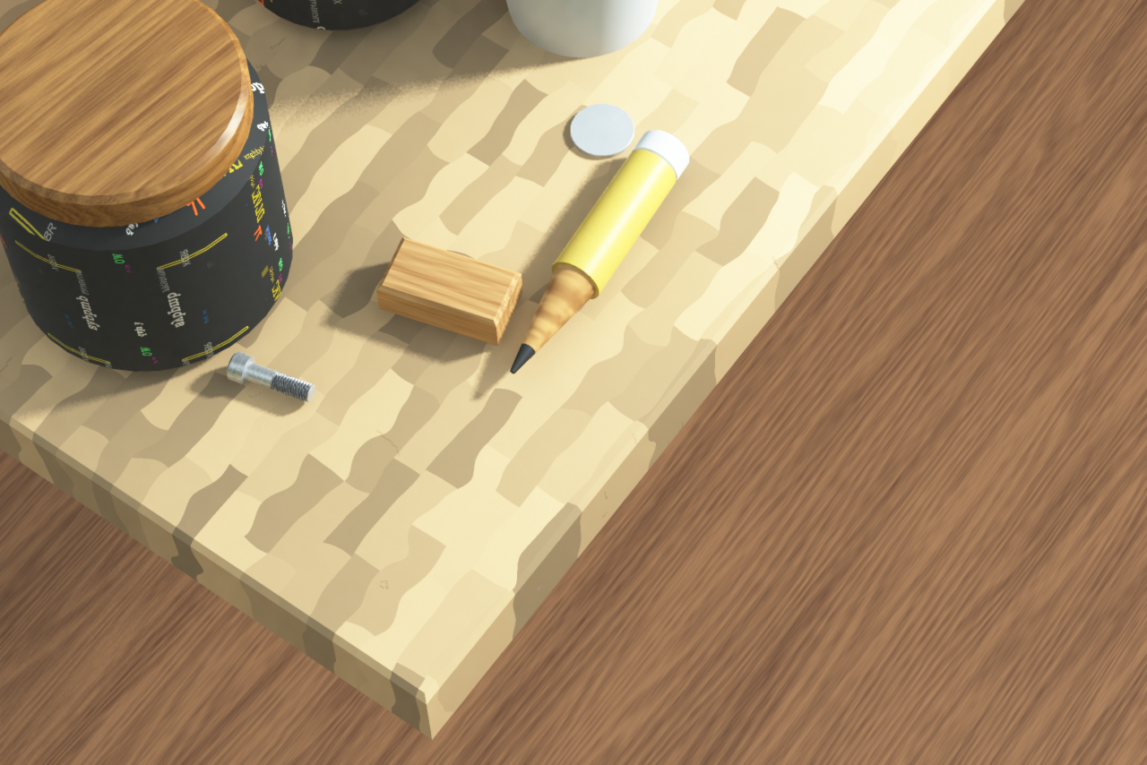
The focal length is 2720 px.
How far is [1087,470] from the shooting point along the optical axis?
63.92 inches

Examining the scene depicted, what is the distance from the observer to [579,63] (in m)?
0.914

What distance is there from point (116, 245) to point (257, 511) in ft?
0.314

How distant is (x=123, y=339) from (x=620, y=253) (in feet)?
0.517

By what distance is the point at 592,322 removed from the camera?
0.861 metres

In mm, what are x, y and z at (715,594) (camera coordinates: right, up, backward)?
(83, -124, -1586)

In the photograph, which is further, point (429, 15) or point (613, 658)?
point (613, 658)

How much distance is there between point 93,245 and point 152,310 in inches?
1.45

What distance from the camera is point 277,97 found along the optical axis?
0.909 m

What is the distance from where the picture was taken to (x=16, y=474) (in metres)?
1.636

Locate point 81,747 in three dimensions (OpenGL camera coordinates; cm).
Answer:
(-28.0, -20.7, -154.5)

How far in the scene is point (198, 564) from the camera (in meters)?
0.834

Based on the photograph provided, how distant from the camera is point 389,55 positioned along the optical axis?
0.917 metres

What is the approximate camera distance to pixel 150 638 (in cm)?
157.9

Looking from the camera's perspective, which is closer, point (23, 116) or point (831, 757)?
point (23, 116)

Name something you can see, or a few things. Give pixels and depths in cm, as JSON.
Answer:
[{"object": "coin", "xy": [601, 131], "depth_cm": 89.6}, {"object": "bolt", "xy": [267, 377], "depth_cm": 84.4}]

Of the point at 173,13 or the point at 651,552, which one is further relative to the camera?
the point at 651,552

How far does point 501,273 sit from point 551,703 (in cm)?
73.2
